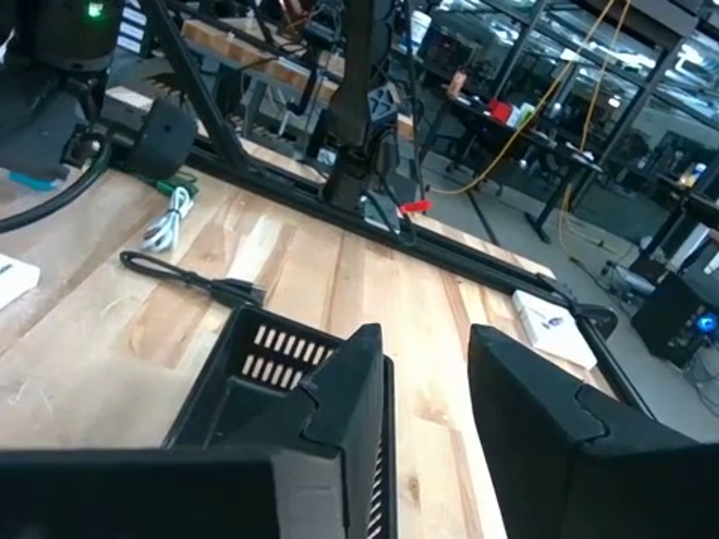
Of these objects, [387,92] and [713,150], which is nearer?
[387,92]

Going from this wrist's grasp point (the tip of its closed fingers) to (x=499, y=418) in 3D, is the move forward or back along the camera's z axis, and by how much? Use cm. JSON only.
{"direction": "back", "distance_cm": 2.5}

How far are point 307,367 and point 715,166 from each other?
13.873 ft

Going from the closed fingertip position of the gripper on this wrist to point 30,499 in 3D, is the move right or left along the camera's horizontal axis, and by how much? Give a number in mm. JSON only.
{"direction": "left", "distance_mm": 40}

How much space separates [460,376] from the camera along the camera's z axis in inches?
17.81

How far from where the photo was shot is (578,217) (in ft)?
14.284

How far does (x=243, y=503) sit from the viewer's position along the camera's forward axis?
1.37 inches

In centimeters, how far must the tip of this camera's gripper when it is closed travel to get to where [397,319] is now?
38.9

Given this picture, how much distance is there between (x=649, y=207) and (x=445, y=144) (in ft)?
6.234

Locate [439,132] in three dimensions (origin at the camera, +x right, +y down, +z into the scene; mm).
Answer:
(685, -1167, 4105)

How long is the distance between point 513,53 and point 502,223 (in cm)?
139.0

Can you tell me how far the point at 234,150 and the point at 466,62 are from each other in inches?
148.58

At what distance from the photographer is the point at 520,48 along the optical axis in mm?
3838

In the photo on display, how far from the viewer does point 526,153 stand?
4160 millimetres

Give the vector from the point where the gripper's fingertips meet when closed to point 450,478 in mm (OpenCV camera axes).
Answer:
(47, 129, 231)

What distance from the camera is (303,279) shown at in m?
0.488

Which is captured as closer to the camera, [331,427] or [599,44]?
[331,427]

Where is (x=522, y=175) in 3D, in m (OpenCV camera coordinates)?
(1.453, -0.837, 4.264)

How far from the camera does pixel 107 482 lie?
0.035 m

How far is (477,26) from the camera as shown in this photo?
380.7 cm

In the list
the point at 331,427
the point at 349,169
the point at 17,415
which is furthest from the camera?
the point at 349,169

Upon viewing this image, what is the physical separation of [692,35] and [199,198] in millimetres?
4906

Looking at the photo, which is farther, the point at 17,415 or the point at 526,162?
the point at 526,162

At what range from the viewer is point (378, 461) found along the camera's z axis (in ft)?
0.866

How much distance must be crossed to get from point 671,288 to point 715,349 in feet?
1.552

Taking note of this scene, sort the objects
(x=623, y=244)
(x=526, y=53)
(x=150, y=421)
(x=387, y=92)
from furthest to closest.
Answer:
(x=623, y=244) → (x=526, y=53) → (x=387, y=92) → (x=150, y=421)

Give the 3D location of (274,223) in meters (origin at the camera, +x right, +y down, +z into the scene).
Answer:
(-0.096, -0.052, 0.564)
